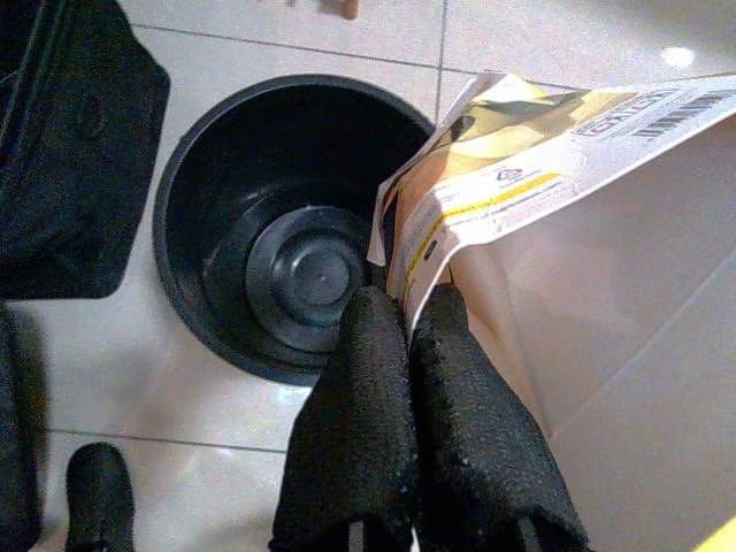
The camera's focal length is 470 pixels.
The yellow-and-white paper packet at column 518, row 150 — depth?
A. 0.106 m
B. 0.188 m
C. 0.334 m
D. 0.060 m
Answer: A.
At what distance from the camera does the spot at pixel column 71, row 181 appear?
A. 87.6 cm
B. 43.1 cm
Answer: B.
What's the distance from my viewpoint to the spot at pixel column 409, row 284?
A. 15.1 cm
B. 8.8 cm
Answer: B.
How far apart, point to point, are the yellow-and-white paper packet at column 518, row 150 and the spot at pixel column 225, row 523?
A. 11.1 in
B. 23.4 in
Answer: B.
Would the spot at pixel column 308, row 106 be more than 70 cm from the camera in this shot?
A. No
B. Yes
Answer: A.
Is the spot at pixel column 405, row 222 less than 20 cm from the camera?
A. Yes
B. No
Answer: A.
